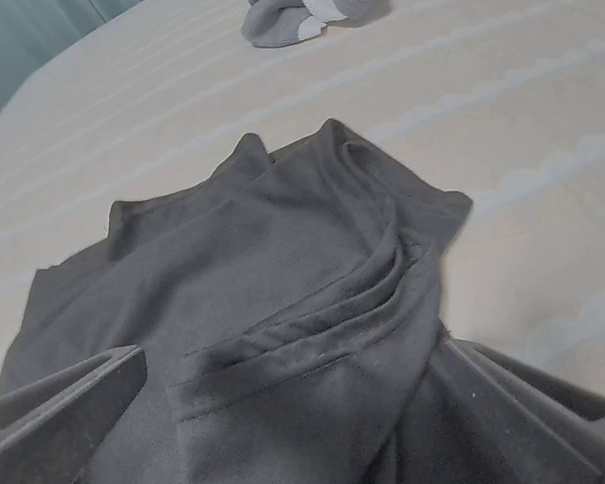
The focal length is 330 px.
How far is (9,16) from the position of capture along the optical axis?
38.84 inches

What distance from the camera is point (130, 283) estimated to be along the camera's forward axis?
0.562ft

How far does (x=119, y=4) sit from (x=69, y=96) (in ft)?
3.469

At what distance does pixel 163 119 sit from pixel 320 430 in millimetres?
318

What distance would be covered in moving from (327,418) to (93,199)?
0.949 feet

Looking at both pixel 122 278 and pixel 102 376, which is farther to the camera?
pixel 122 278

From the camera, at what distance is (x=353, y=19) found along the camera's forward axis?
0.293 metres

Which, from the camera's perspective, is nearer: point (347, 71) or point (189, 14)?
point (347, 71)

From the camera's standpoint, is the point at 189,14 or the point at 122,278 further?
the point at 189,14

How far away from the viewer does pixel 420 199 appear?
0.163 m

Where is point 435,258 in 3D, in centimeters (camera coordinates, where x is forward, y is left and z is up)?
(14.2, -6.0, -0.9)

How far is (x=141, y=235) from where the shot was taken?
20.6 centimetres

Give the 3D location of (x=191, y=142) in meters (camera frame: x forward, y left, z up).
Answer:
(0.271, 0.099, 0.087)

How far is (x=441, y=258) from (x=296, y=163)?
0.094 meters

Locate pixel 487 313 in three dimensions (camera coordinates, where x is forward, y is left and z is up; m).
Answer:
(0.135, -0.081, -0.033)

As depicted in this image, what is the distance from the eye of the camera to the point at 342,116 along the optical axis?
224 millimetres

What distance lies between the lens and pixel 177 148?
27.5 cm

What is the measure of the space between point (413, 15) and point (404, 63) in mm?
89

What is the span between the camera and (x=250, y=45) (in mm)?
339

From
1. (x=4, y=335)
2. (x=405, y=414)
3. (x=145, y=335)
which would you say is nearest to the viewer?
(x=405, y=414)

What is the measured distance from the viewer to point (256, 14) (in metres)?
0.321

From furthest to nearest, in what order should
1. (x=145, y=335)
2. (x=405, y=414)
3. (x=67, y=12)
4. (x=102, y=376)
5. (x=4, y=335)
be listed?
(x=67, y=12)
(x=4, y=335)
(x=145, y=335)
(x=405, y=414)
(x=102, y=376)

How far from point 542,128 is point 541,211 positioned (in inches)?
2.39
